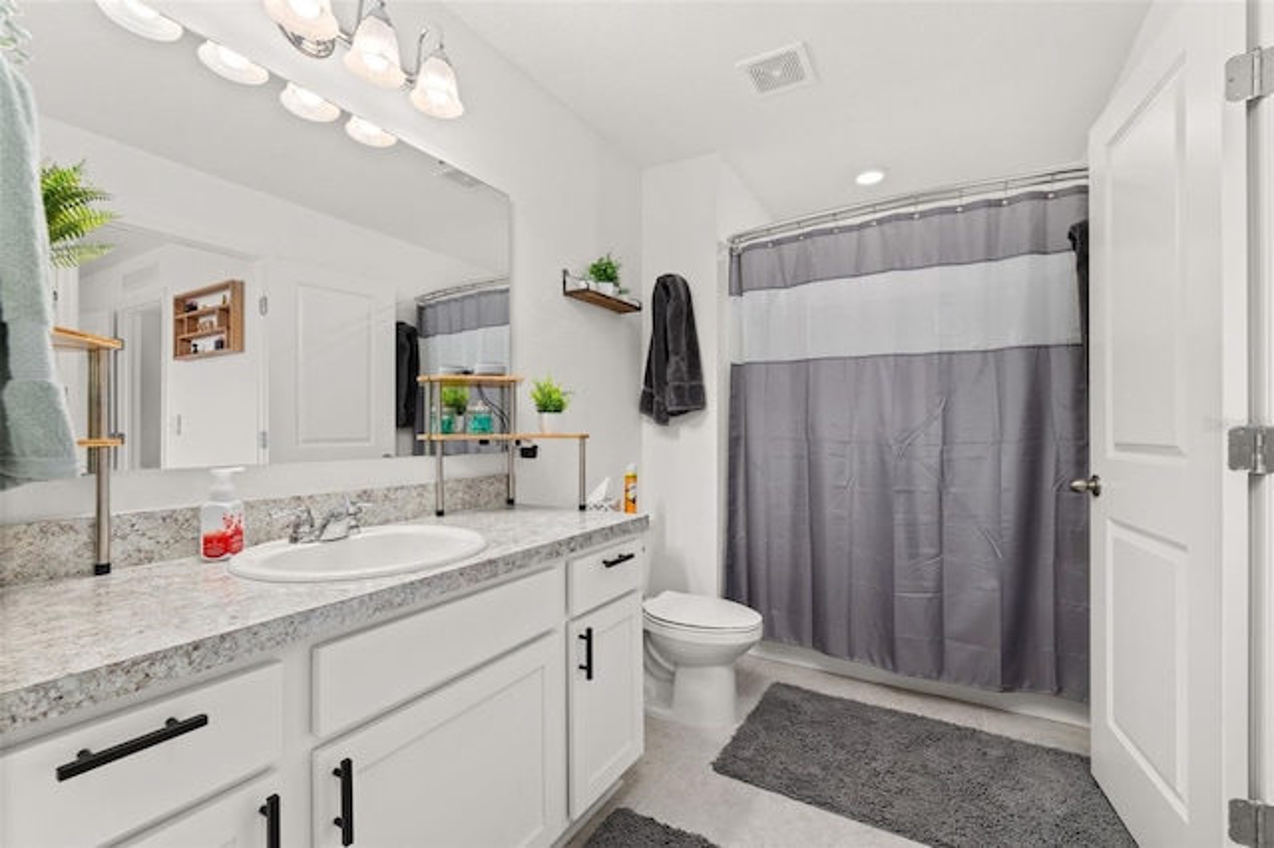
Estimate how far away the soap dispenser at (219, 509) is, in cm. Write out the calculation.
Opposite edges: (220, 468), (223, 559)
True size ≈ 18.7 cm
Size in the image = √((223 − 220)² + (559 − 468)²) = 91 px
Focal length ≈ 560 px
Distance = focal length × true size ÷ size in the image = 560 × 18.7 ÷ 91 = 115.1 cm
